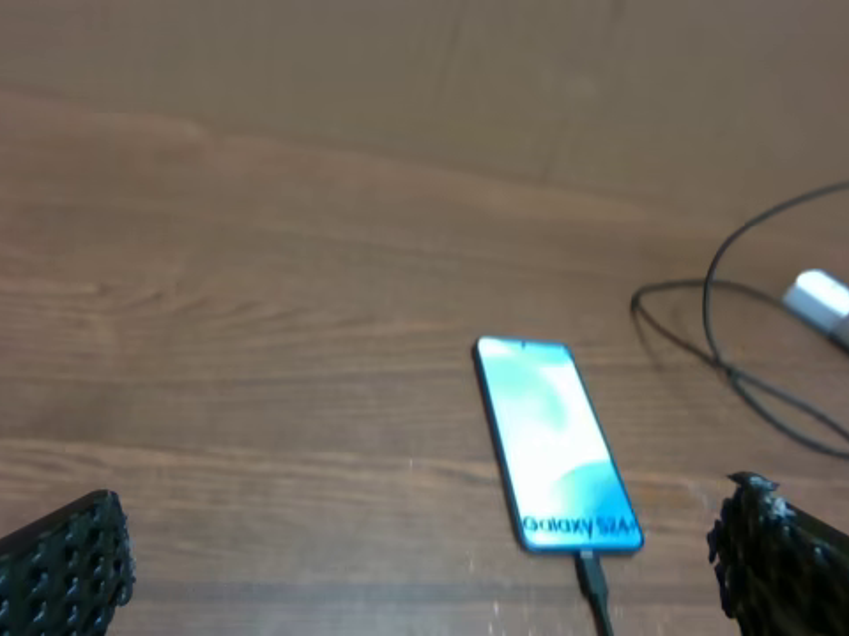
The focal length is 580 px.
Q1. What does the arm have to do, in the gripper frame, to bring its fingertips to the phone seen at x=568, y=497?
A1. Right 0.094 m, down 0.166 m, forward 0.182 m

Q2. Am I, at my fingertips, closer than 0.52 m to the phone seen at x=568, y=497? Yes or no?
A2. Yes

